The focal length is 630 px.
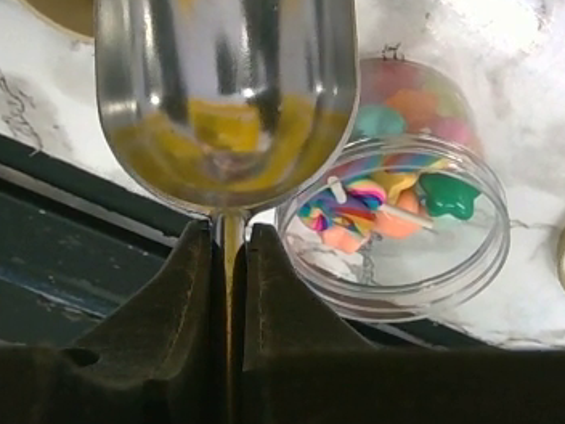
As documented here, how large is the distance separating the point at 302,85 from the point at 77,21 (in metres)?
0.096

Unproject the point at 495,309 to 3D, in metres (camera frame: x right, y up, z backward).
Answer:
(0.114, -0.052, -0.349)

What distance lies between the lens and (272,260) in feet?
0.380

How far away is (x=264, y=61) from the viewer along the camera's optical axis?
5.31 inches

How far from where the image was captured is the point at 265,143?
5.25 inches

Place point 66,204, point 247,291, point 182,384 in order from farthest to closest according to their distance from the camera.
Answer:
1. point 66,204
2. point 247,291
3. point 182,384

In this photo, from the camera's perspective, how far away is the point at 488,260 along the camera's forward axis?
0.775 ft

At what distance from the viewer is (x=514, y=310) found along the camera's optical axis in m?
0.348

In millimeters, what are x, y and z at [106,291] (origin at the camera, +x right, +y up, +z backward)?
(-100, -45, -359)

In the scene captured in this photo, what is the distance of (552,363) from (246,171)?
3.90 inches

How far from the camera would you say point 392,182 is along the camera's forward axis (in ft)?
0.759

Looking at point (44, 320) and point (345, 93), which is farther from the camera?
point (44, 320)

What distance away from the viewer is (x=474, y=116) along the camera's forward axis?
0.852ft

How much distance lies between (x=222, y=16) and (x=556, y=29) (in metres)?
0.152

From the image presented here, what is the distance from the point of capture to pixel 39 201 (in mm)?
316

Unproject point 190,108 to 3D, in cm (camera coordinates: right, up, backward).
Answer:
(-2.0, 2.2, -13.5)

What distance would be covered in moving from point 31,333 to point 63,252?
0.253 feet

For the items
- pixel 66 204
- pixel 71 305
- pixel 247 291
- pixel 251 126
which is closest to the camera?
pixel 247 291

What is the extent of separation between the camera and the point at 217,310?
0.315 feet

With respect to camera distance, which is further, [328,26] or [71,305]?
[71,305]

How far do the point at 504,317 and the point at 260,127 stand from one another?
0.263 meters

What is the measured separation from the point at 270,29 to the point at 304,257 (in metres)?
0.200

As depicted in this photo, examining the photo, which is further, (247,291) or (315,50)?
(315,50)
